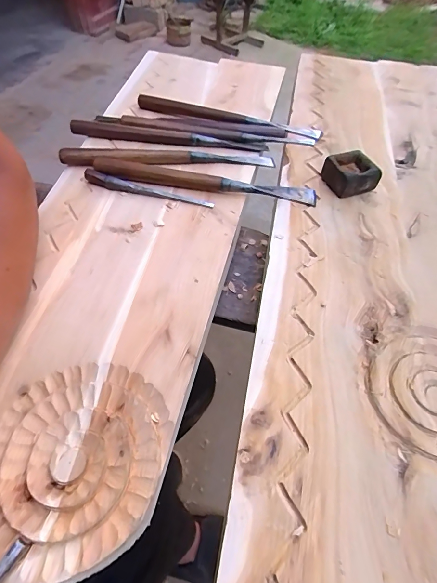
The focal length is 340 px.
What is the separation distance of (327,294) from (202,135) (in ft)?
0.899

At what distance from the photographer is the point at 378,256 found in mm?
327

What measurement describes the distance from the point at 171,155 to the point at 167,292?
0.645ft

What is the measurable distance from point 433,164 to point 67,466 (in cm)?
50.8

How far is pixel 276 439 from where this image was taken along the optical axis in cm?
22.9

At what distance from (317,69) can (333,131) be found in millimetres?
211

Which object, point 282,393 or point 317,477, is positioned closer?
point 317,477

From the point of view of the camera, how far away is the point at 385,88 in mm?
552

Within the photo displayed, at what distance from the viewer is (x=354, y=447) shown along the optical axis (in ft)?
0.750

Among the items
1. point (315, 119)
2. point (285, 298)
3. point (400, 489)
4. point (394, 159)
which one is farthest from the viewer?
point (315, 119)

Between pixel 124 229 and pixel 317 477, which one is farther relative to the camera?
pixel 124 229

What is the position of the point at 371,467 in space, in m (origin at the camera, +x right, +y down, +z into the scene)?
(0.100, 0.114, 0.222)

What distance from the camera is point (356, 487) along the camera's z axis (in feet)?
0.708

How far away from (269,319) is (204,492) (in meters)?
0.616

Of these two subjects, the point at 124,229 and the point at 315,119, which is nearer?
the point at 124,229

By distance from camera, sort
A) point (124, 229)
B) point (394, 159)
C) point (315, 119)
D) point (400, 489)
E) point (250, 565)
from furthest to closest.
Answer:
point (315, 119), point (394, 159), point (124, 229), point (400, 489), point (250, 565)

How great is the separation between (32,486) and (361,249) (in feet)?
1.067

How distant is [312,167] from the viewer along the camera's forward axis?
0.409 meters

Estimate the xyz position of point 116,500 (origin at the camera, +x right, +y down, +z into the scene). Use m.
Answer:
(-0.062, 0.127, 0.211)

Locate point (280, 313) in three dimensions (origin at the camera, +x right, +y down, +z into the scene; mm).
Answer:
(54, 19, 289)

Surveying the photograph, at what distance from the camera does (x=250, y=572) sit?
19.0 cm

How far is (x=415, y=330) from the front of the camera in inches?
11.12

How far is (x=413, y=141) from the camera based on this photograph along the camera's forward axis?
1.472ft
